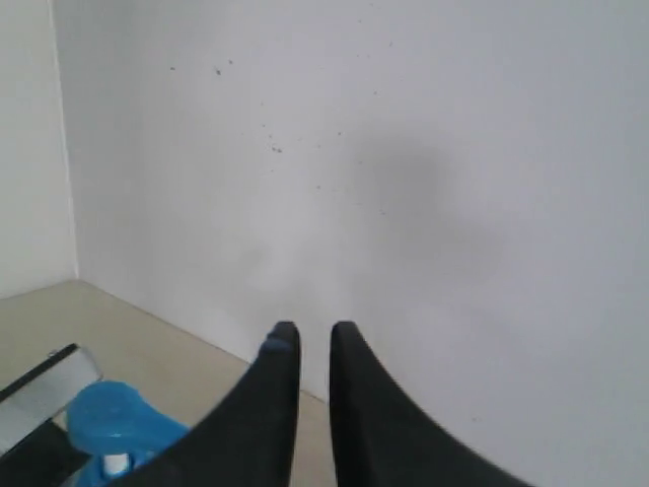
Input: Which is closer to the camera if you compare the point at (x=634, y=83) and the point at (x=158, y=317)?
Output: The point at (x=634, y=83).
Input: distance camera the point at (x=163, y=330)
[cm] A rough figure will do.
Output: 83 cm.
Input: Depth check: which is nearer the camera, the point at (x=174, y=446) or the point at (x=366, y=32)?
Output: The point at (x=174, y=446).
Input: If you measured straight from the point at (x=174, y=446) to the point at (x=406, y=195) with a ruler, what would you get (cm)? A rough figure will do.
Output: 46 cm.
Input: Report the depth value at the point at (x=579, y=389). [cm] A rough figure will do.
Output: 45 cm.
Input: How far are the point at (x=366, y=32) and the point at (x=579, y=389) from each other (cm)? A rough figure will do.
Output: 39 cm.
